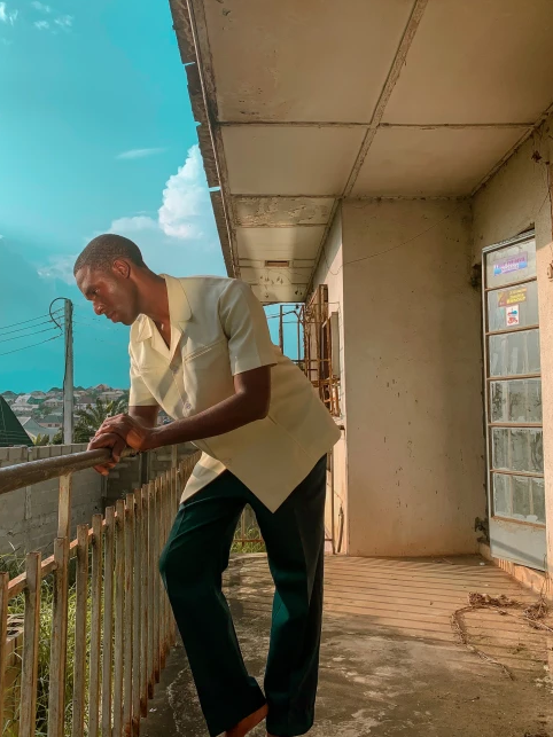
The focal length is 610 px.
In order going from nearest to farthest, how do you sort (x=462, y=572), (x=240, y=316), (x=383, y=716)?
(x=240, y=316)
(x=383, y=716)
(x=462, y=572)

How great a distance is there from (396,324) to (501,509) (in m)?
1.55

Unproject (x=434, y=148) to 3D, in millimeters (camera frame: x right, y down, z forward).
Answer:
(1028, -1437, 4015)

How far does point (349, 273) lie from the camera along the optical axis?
4786 millimetres

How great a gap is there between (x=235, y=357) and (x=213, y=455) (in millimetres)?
290

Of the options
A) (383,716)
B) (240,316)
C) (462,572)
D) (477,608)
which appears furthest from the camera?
(462,572)

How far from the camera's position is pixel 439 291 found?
188 inches

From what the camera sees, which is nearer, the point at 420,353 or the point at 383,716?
the point at 383,716

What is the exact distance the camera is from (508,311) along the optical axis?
3.96 m

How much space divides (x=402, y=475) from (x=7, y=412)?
3377 centimetres

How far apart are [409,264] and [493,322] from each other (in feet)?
3.07

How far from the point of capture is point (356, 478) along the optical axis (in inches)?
185

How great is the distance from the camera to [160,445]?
1.47 meters

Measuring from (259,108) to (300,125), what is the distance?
32 cm

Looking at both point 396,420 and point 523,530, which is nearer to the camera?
point 523,530

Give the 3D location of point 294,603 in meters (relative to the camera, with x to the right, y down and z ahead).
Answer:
(0.05, 0.63, 1.65)

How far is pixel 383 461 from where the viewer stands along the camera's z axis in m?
4.70

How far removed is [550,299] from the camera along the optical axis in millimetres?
3473

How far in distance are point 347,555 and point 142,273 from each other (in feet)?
11.8

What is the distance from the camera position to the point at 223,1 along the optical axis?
2617mm

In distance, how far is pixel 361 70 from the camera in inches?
124

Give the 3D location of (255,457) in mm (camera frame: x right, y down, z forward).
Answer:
(-56, 233, 1599)
